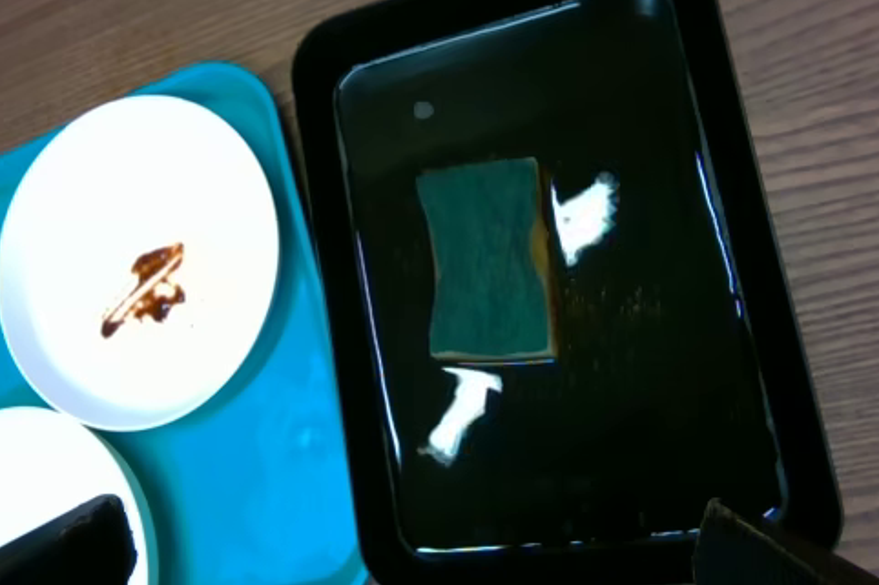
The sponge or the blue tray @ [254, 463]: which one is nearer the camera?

the sponge

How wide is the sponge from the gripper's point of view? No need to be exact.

approx. 5 cm

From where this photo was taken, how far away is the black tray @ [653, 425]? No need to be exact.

approx. 26 cm

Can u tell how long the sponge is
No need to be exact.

approx. 9 cm

